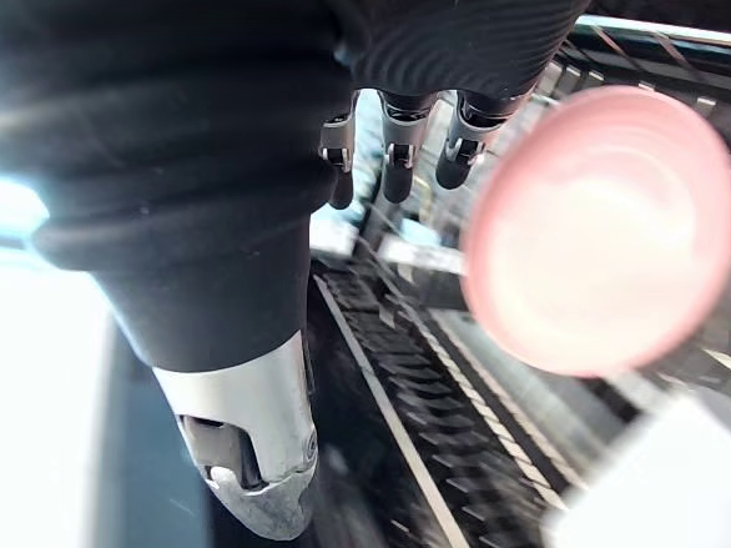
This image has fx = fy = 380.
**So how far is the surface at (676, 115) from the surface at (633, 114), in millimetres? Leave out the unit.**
23

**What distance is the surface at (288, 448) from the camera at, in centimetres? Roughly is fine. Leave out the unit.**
7

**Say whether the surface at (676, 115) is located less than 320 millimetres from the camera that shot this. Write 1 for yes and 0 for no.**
1

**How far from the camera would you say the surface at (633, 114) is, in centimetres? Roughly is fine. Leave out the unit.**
25

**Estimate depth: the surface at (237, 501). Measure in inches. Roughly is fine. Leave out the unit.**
3

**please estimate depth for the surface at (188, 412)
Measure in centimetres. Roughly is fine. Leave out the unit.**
6

